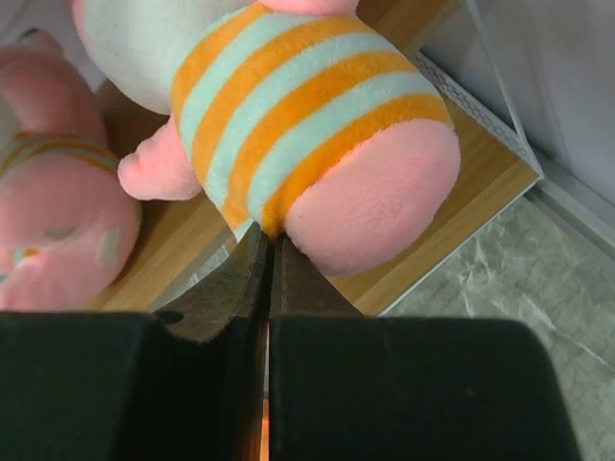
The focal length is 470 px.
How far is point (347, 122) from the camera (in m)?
0.117
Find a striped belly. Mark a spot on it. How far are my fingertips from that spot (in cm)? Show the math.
Where the fingertips would meet: at (274, 232), depth ≈ 14.9 cm
Striped belly: at (277, 93), depth ≈ 12.2 cm
Ahead = object depth − fingertip depth = 12.2 − 14.9 = -2.7 cm
Right of the fingertips ≈ 0.2 cm
Down from the fingertips ≈ -4.0 cm
Total distance = √(ahead² + right² + down²) = √((-2.7)² + 0.2² + (-4.0)²) = 4.8 cm
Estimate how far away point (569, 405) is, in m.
0.330
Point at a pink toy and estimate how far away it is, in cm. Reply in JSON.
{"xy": [23, 140], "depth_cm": 24.1}
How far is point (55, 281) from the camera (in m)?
0.226
